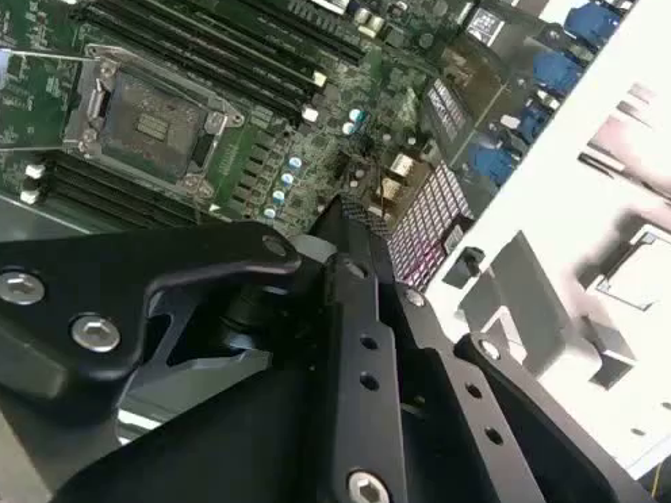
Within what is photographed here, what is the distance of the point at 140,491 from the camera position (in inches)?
2.33

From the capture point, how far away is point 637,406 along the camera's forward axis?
497mm

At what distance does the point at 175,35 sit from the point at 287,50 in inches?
2.62

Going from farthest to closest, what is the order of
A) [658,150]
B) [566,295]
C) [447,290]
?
[566,295]
[658,150]
[447,290]

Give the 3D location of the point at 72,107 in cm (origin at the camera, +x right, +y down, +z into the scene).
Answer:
(-16.9, -9.2, 33.6)

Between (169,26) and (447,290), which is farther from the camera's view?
(169,26)

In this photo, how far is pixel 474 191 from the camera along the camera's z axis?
0.804 feet

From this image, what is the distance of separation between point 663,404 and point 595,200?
0.242 metres

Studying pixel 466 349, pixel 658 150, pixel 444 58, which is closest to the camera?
pixel 466 349

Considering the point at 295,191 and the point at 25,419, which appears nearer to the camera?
the point at 25,419

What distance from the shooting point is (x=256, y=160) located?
352mm

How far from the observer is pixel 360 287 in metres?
0.118

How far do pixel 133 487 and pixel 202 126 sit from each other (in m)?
0.306

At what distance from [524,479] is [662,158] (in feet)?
1.167

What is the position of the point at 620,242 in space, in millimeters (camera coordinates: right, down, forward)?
(208, -6, 398)

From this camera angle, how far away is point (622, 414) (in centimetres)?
50.3

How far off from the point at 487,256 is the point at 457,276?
1.5 centimetres

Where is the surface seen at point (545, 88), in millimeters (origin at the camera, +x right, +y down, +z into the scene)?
(84, -65, 218)

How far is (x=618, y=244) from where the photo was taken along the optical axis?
0.399 m

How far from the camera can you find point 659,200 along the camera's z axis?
1.248 ft

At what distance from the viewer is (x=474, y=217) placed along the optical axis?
22.2 cm

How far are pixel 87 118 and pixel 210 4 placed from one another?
0.106m

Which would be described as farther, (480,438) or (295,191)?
(295,191)
